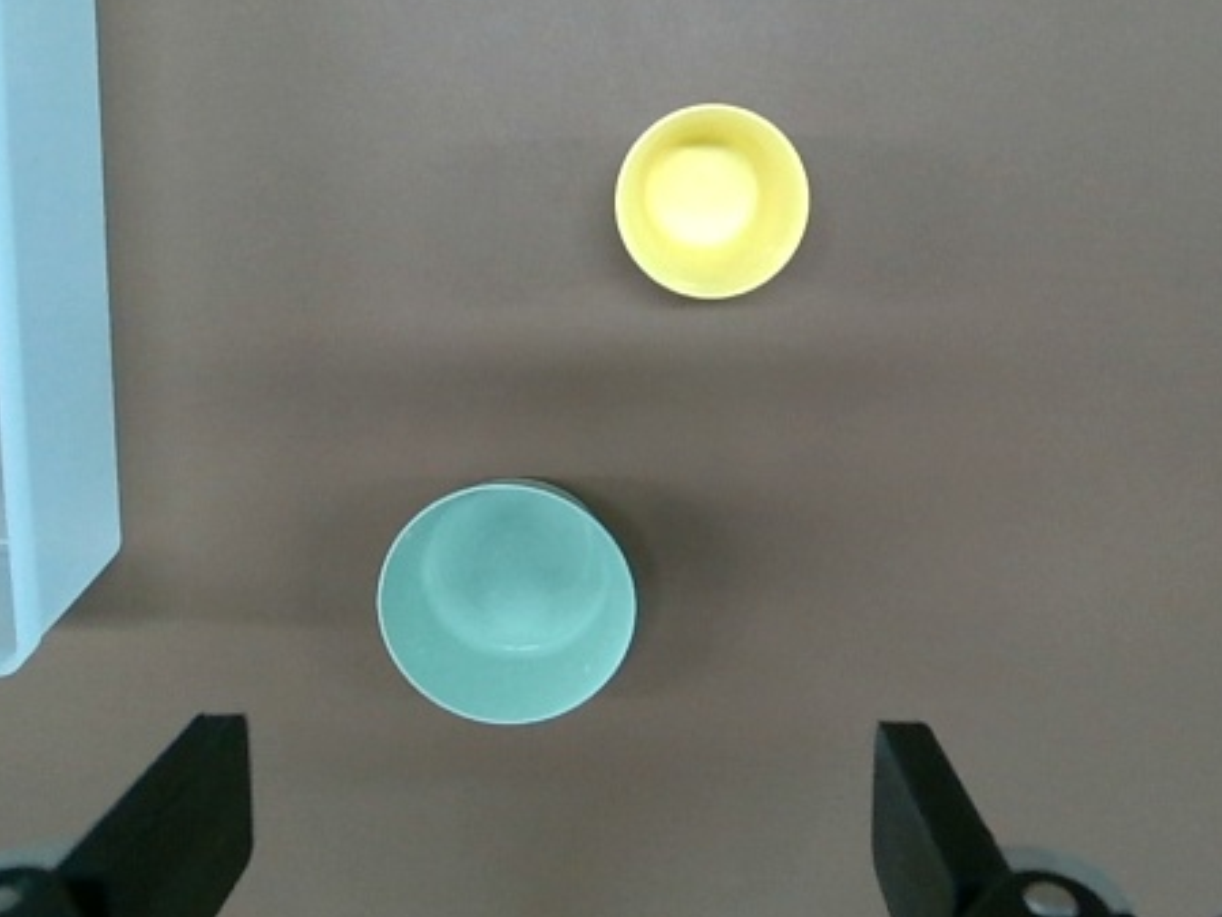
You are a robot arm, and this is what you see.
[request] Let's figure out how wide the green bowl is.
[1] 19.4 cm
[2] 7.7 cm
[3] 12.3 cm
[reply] 3
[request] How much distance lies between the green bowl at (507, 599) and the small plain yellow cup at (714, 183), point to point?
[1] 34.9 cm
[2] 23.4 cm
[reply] 2
